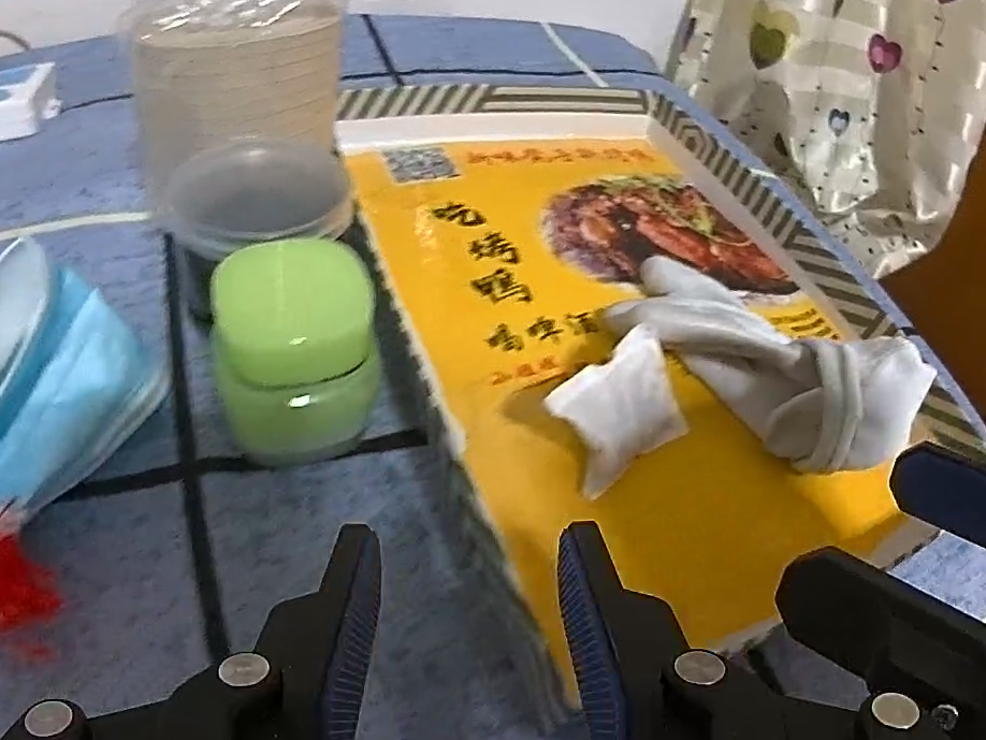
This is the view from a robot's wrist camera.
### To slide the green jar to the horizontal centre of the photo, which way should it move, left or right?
Right.

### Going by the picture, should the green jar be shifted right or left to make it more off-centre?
Left.

